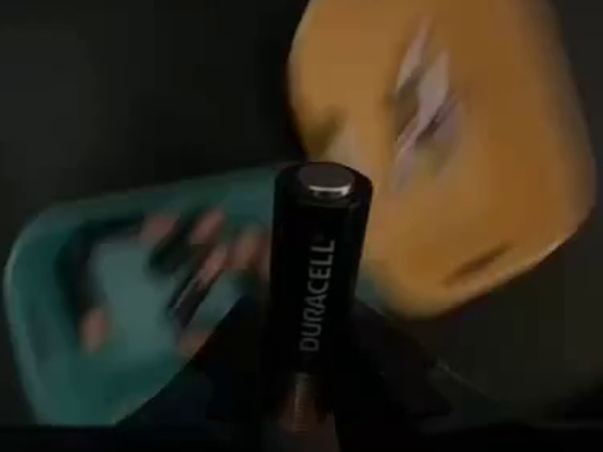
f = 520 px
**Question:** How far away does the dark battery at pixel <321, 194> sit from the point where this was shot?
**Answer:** 0.08 metres

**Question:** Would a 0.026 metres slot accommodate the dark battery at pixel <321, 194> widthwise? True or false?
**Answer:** true

